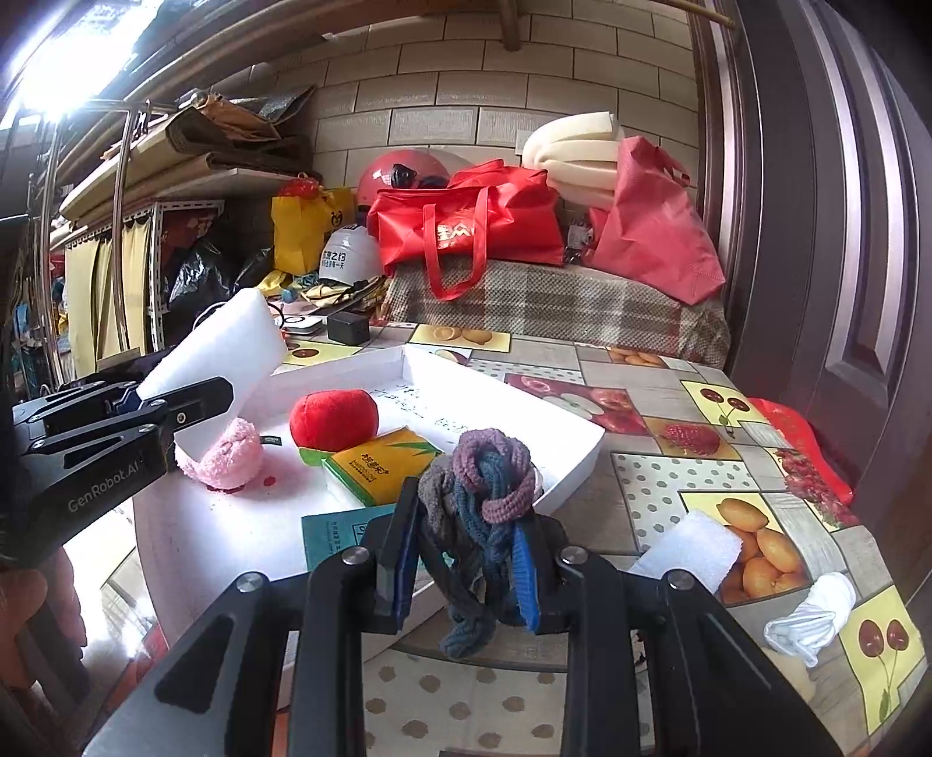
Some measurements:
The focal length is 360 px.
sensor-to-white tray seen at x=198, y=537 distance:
17.0 centimetres
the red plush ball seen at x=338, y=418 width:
4.2 centimetres
